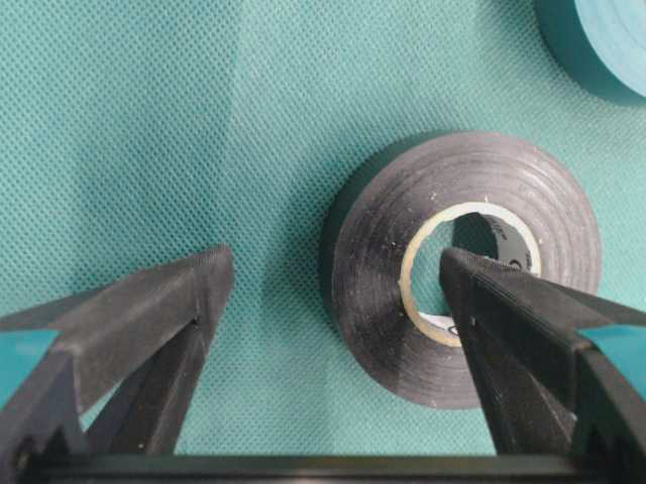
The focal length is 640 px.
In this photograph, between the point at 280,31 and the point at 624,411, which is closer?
the point at 624,411

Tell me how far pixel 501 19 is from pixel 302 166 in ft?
0.21

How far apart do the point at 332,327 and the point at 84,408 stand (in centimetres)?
8.3

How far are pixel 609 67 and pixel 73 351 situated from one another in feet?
0.45

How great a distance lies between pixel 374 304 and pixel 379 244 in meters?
0.01

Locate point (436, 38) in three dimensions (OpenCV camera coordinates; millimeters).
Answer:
(31, -50, 162)

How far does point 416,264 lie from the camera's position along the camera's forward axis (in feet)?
0.56

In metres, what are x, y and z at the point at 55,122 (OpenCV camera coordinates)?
(-0.059, -0.027, 0.148)

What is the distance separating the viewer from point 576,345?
0.09 metres

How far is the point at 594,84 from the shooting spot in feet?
0.55

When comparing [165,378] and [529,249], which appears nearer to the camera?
[165,378]

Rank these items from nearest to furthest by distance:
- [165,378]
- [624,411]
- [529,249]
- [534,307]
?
[624,411]
[534,307]
[165,378]
[529,249]

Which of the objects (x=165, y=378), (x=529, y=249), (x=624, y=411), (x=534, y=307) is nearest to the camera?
(x=624, y=411)

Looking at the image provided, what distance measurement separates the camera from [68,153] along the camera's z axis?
0.491 ft

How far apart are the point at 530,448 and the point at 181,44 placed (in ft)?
0.38

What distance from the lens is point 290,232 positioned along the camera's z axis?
16.3 cm

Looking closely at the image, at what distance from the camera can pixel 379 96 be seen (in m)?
0.16

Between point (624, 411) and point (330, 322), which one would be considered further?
point (330, 322)

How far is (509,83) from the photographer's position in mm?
168

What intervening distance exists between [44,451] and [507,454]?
3.23 inches

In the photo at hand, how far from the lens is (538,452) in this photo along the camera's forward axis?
119 millimetres

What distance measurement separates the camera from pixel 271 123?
158 millimetres

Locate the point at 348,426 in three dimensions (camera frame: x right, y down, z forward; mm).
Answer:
(10, 51, 175)
